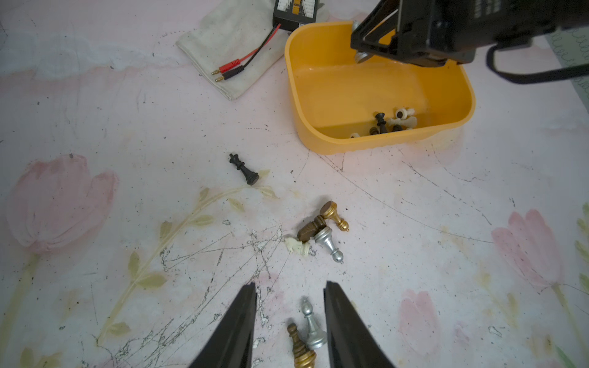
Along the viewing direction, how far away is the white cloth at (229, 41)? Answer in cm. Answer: Around 31.0 cm.
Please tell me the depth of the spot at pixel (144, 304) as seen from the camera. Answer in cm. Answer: Roughly 22.4 cm.
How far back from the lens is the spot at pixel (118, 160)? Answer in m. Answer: Somewhere near 0.260 m.
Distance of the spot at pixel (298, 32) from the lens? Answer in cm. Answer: It's about 26.3 cm away.
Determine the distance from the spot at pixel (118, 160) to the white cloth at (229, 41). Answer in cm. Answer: Roughly 21.9 cm.
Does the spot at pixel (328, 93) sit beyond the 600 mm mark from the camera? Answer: No.
